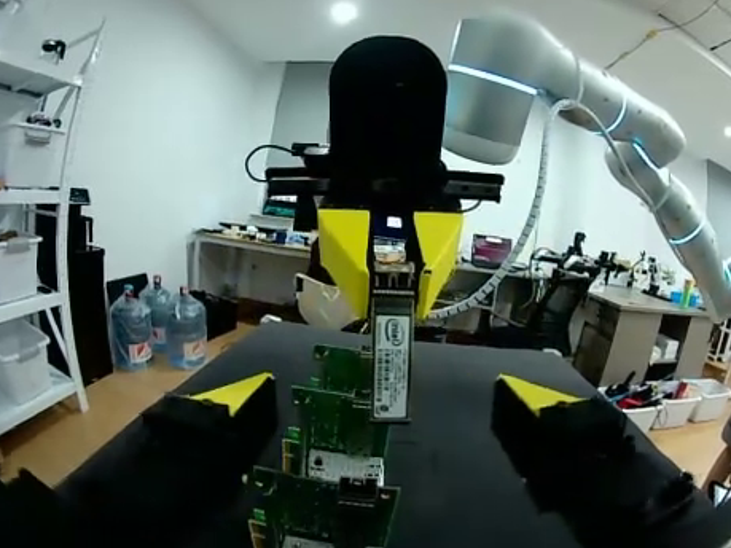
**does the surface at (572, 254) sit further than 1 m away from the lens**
yes

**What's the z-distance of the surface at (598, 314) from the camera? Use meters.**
About 1.72 m.

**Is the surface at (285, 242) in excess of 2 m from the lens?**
yes

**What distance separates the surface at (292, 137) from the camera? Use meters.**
Looks like 3.21 m.

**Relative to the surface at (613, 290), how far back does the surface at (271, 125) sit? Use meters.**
About 1.15 m.

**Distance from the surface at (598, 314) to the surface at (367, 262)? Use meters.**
The distance is about 2.18 m.

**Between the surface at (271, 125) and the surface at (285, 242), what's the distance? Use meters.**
Estimated: 1.46 m.

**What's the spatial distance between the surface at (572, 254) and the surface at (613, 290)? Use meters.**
It's about 0.47 m.

